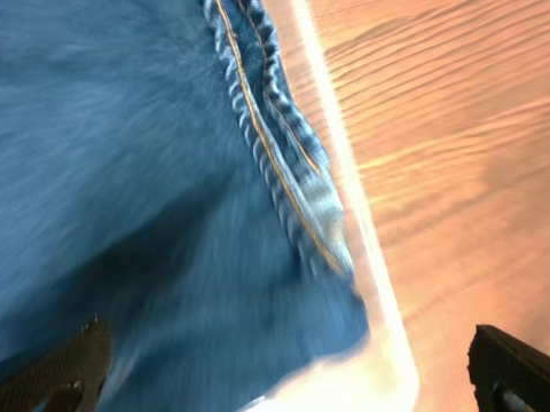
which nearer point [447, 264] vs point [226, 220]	point [226, 220]
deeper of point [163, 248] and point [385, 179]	point [385, 179]
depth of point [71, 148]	20 cm
